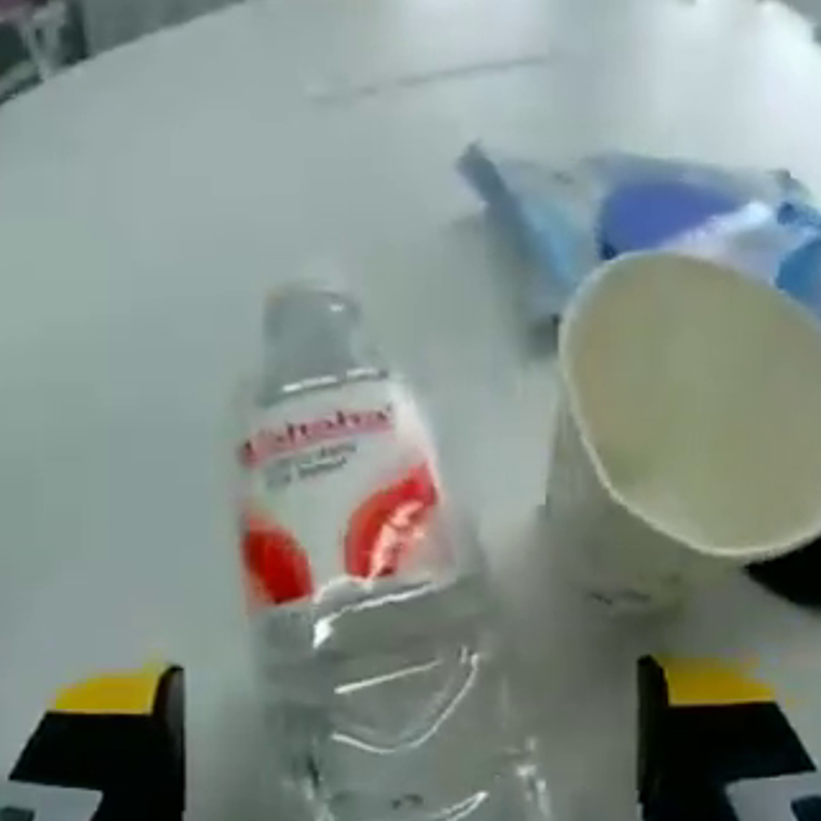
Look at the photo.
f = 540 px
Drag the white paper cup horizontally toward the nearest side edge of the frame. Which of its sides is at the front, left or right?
right
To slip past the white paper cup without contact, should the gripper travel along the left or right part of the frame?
left
